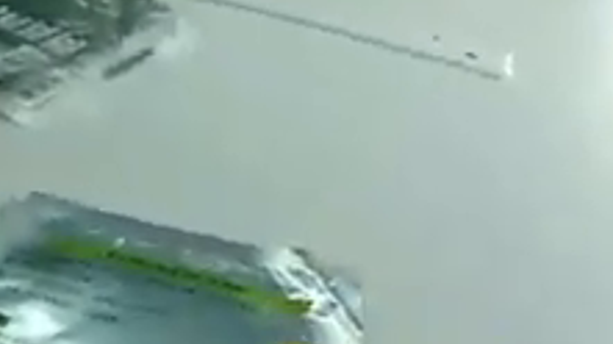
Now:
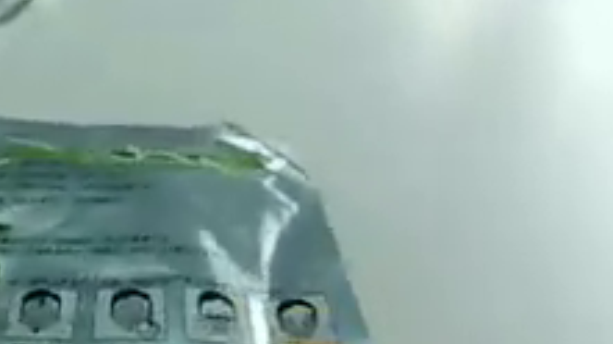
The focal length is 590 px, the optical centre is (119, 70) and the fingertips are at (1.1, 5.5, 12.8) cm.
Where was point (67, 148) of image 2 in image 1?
[104, 247]
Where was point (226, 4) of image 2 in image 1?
[362, 80]
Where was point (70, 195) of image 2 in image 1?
[84, 304]
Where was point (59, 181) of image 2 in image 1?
[80, 285]
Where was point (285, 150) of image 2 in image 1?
[353, 292]
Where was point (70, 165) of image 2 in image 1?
[99, 268]
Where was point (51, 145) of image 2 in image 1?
[89, 239]
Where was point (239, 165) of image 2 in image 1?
[283, 304]
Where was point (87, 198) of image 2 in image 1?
[97, 312]
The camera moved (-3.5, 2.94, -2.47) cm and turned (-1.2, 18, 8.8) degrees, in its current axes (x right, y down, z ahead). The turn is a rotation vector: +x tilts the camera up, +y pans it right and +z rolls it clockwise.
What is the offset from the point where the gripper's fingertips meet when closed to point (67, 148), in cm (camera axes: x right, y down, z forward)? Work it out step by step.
Match in image 1: (104, 247)
Lens distortion: small
Without the rotation = (104, 247) rotated by (1.2, -18, -8.8) degrees = (-59, 257)
Shift in x = -59 - 67 = -126 px
Pixels from centre = -59 - 119 = -178 px
Depth = (focal length · move right - pixels from centre · move ahead) / shift = (590 · (-3.5) - (-178) · (-2.47)) / (-126) = (-2065 - 439.66) / (-126) = -2504.66 / (-126) = 19.9 cm
Right of the camera = (x - centre x) · depth / focal length = (67 - 119) · 19.9 / 590 = -1.8 cm
Down from the camera = (y - centre y) · depth / focal length = (148 - 70) · 19.9 / 590 = 2.6 cm
From the fingertips = (right, down, depth) - fingertips = (-1.8, 2.6, 19.9) - (1.1, 5.5, 12.8) = (-2.9, -2.9, 7.1) cm
Would the fingertips close on that exact spot? no
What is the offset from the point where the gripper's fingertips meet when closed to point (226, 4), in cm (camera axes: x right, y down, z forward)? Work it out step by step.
Match in image 1: (362, 80)
Lens distortion: too large to triangulate
Estimated depth ≈ 35.6 cm
Right of the camera = (x - centre x) · depth / focal length = (226 - 119) · 35.6 / 590 = 6.5 cm
Down from the camera = (y - centre y) · depth / focal length = (4 - 70) · 35.6 / 590 = -4.0 cm
From the fingertips = (right, down, depth) - fingertips = (6.5, -4.0, 35.6) - (1.1, 5.5, 12.8) = (5.4, -9.5, 22.8) cm
Would the fingertips close on that exact spot? no
